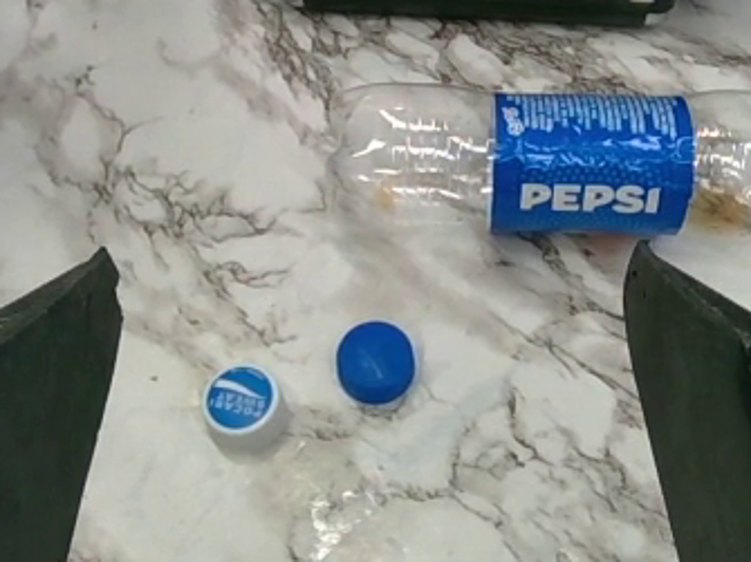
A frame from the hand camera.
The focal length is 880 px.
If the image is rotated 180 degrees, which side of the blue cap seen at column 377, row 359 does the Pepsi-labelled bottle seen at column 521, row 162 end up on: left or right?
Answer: Left.
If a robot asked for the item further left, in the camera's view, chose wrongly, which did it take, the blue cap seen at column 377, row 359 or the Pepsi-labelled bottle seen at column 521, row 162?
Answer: The Pepsi-labelled bottle.
